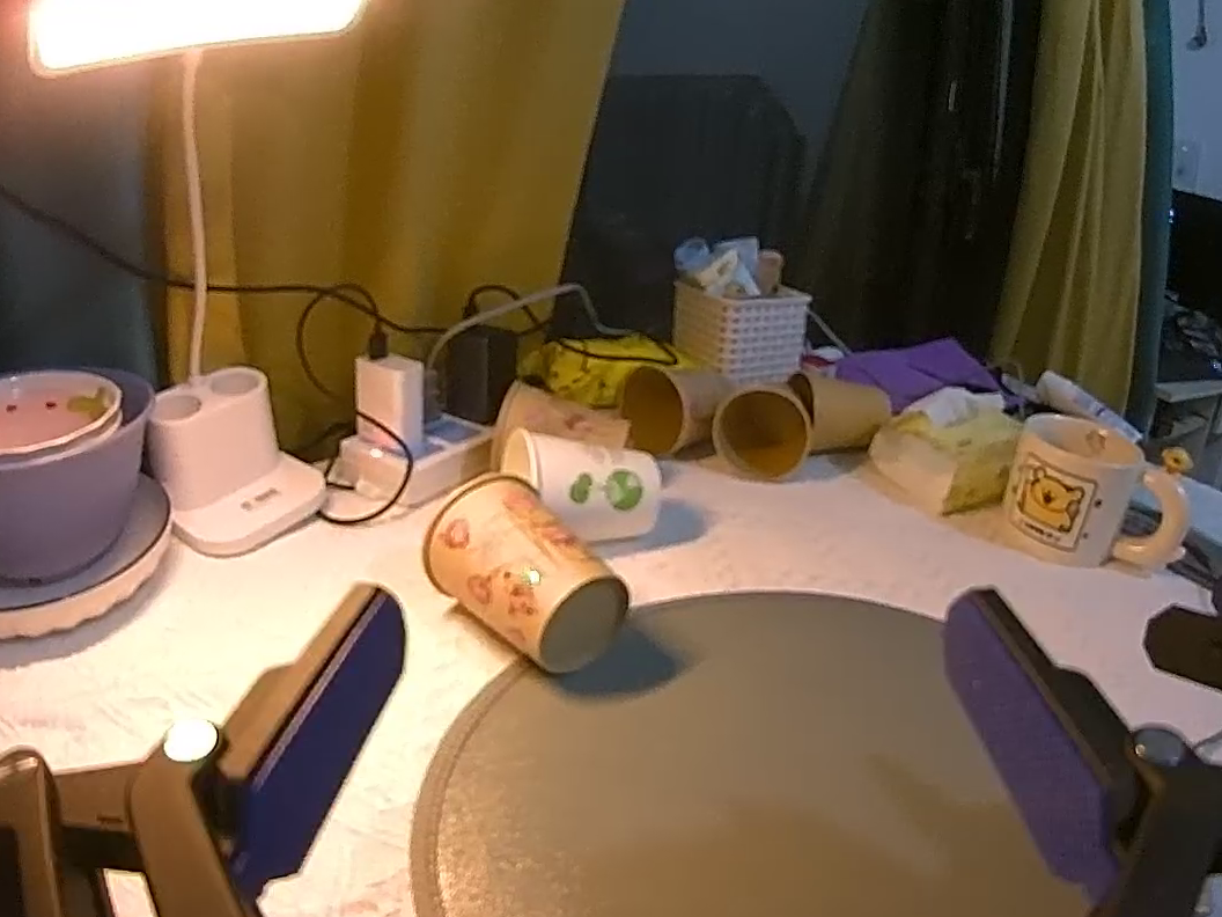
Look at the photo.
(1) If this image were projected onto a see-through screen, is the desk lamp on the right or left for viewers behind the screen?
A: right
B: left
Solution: A
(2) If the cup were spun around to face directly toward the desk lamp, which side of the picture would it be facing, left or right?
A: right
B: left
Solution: B
